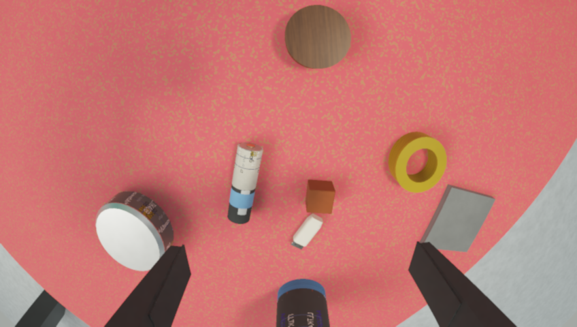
Q: Let me know the depth of the can at pixel (134, 229).
A: 219mm
Q: What's the range from the camera to the plug at pixel (307, 231)?
A: 244mm
Q: What's the range from the camera to the cylinder at pixel (317, 37)?
A: 169mm
Q: Depth to the cube at pixel (320, 196), please.
A: 219mm
Q: The tile at pixel (458, 219) is it farther from camera than the spot at pixel (12, 242)? Yes or no?
A: no
Q: Is the spot at pixel (301, 194) nearer than 300mm to the camera or not? Yes or no?
A: yes
Q: In this picture, how far from the camera is the spot at pixel (399, 54)?
A: 198mm
Q: Who's closer to the camera, the battery at pixel (244, 182) or the spot at pixel (70, 220)?
A: the battery at pixel (244, 182)
